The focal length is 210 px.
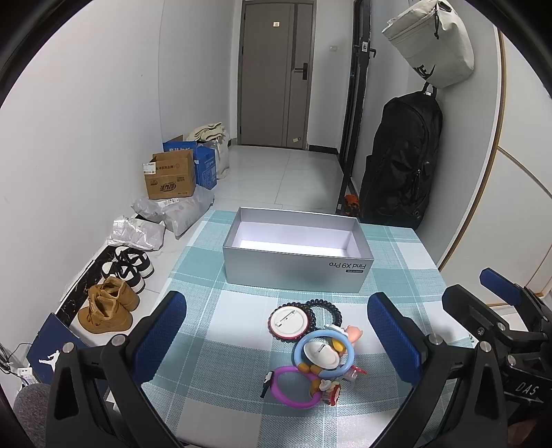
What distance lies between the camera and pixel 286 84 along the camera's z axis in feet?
6.395

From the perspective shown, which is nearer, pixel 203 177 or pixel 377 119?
pixel 377 119

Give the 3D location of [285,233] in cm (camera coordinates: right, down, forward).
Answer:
(1.5, -0.2, 33.3)

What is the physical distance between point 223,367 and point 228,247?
13.3cm

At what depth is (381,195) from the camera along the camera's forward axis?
550mm

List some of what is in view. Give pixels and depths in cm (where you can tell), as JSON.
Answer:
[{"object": "table", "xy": [200, 276], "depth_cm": 27.8}, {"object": "light blue ring", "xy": [323, 349]}, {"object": "purple ring", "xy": [294, 386]}, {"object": "open silver box", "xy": [297, 269], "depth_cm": 24.9}, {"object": "black backpack", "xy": [402, 162], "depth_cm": 45.1}, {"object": "round white badge", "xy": [287, 322], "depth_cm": 21.8}]

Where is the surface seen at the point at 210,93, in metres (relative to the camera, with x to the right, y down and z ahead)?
(-0.604, -1.313, 1.586)

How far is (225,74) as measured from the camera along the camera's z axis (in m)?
1.771

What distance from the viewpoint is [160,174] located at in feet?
3.144

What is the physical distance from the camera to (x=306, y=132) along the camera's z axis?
2.273m

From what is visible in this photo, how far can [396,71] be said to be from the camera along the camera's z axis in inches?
25.38

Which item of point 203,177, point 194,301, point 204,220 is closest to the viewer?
point 194,301

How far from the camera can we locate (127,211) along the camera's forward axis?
92.4 centimetres

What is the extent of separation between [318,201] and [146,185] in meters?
1.087

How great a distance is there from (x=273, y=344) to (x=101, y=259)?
0.950m

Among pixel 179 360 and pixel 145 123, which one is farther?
pixel 145 123

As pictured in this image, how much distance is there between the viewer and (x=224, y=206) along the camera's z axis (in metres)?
1.255

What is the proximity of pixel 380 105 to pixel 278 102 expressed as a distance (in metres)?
1.538
